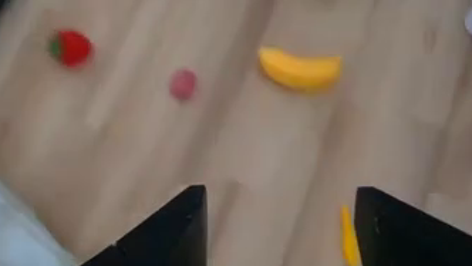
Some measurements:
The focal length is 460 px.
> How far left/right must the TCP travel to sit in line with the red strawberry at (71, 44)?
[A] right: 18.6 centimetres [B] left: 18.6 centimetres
B
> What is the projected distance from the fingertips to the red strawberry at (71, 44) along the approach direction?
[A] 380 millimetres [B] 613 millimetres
A
